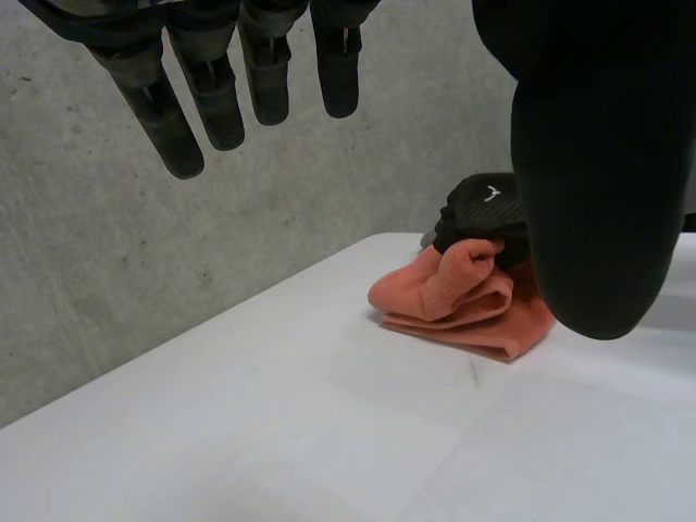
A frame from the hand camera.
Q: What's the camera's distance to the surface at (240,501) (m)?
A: 0.339 m.
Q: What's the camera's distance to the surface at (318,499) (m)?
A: 0.322 m.
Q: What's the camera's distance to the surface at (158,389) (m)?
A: 0.554 m.
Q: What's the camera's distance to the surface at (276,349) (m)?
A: 0.578 m.
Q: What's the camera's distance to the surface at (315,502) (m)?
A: 0.320 m.
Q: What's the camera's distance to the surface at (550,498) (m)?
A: 0.277 m.
